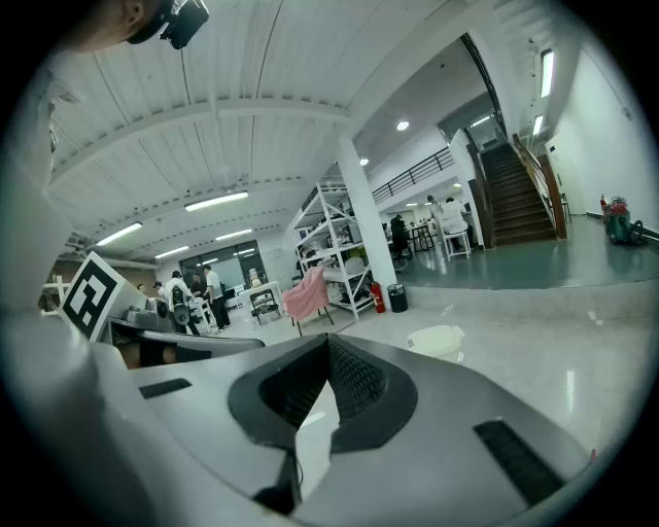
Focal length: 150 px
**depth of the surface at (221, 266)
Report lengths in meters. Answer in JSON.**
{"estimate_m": 4.70}

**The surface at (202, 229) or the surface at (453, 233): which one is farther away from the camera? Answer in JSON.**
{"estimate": "surface at (202, 229)"}

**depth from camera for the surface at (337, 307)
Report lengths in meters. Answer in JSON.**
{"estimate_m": 2.73}

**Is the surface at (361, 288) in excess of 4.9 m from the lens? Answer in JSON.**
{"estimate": false}

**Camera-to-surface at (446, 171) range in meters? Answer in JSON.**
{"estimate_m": 4.94}

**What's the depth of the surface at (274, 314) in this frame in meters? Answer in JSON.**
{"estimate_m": 3.43}

